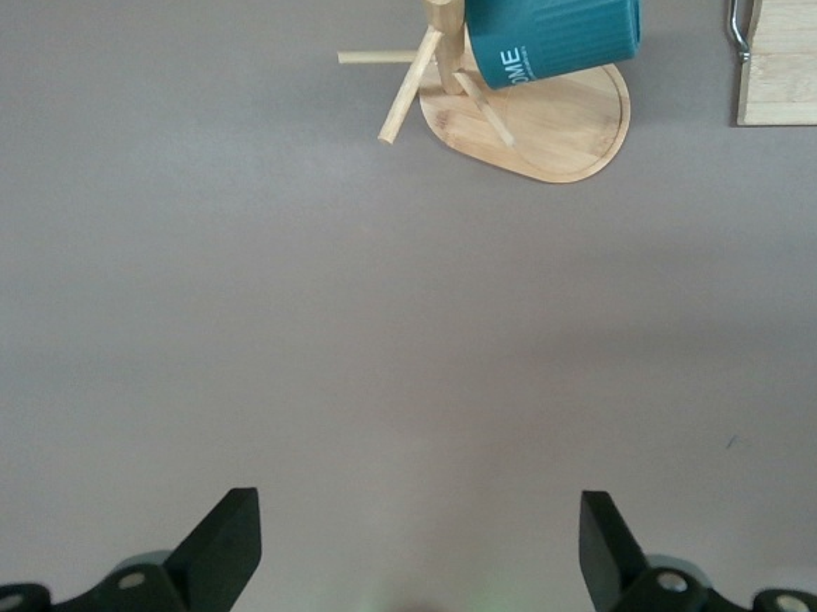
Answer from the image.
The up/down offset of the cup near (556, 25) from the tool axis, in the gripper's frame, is 0.22 m up.
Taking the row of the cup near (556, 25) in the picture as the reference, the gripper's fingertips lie below it.
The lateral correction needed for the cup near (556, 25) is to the right.
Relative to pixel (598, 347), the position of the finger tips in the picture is lower.
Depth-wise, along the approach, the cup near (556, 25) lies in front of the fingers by 0.18 m.
